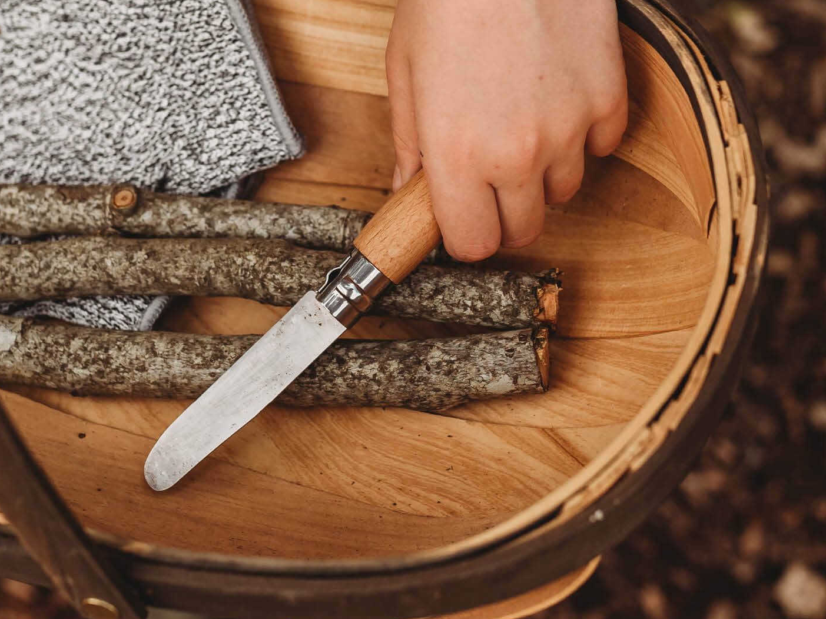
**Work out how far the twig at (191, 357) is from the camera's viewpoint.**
43.4 centimeters.

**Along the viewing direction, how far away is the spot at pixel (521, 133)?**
38.2 centimeters.

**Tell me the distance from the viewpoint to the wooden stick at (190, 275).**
44.5 centimeters.

